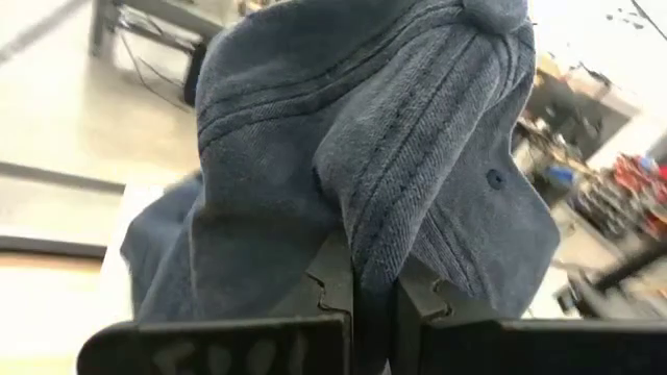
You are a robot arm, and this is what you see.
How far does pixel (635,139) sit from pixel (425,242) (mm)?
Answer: Just about 4512 millimeters.
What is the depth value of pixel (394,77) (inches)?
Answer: Roughly 3.9 inches from the viewpoint.
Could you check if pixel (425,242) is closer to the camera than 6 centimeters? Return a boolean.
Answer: false
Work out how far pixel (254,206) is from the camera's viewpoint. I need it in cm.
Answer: It's 11.1 centimeters away.
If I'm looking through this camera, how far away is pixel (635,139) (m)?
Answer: I'd estimate 3.408 meters.
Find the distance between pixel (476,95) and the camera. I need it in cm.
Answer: The camera is 9.4 centimeters from pixel (476,95).
